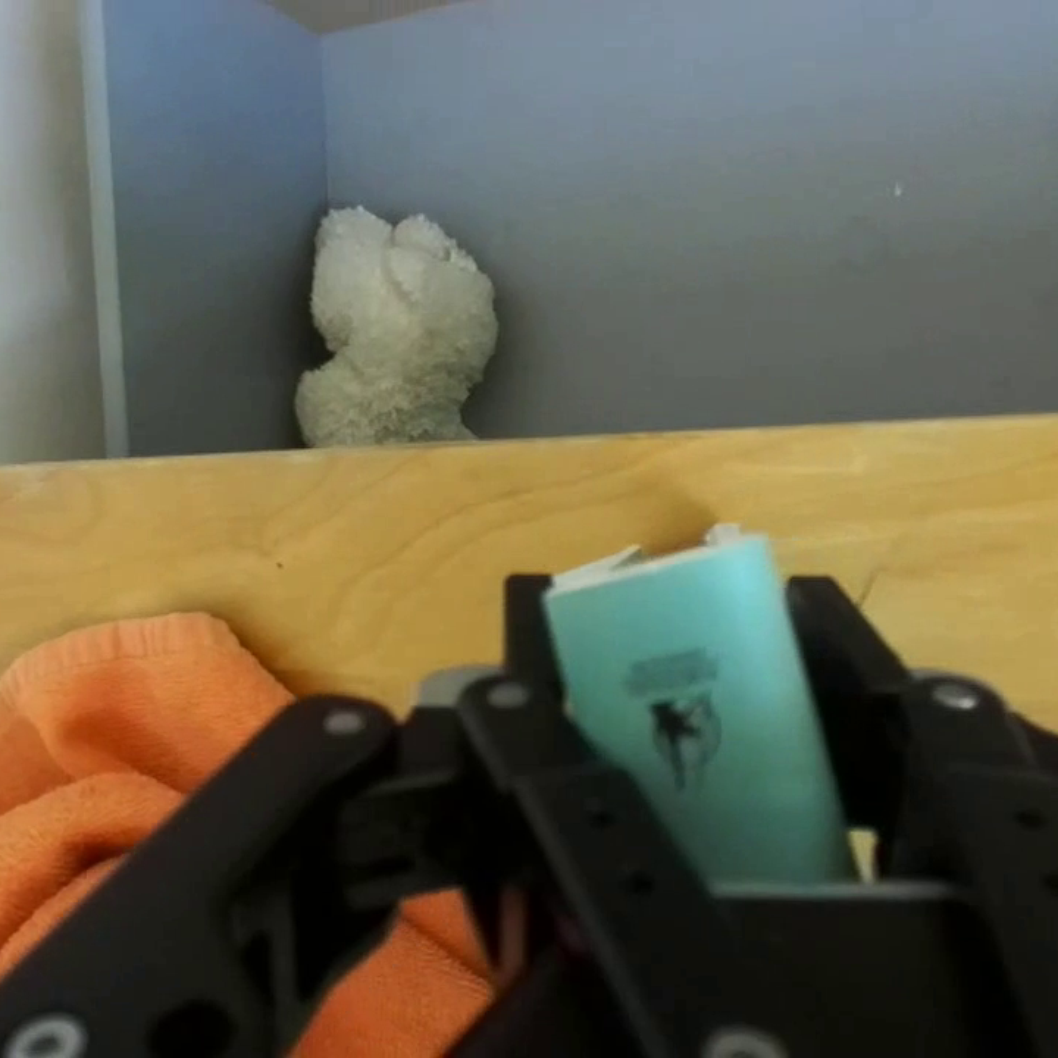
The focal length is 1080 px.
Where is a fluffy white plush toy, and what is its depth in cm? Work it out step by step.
Pixel: (397, 331)
Edges: (311, 323), (495, 346)
Span in the image = √((495 - 311)² + (346 - 323)²) = 185 px
True span ≈ 8.8 cm
Depth = focal length · true span / span in the image = 1080 · 8.8 / 185 = 51.4 cm
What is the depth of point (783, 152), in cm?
47.3
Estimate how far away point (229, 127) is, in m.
0.51
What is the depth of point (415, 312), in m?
0.48
